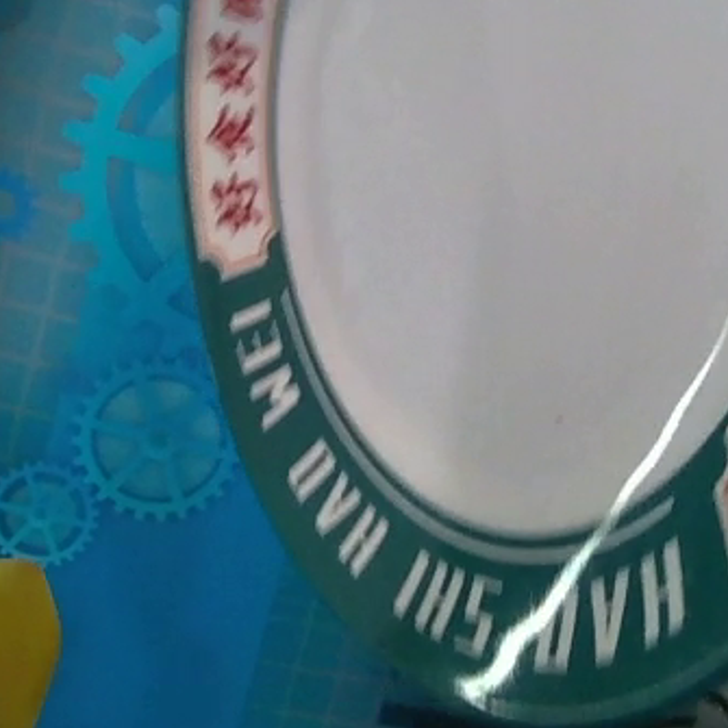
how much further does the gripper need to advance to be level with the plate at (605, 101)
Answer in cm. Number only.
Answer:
7.1
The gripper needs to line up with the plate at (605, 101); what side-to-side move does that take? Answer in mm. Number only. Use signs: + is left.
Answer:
-21
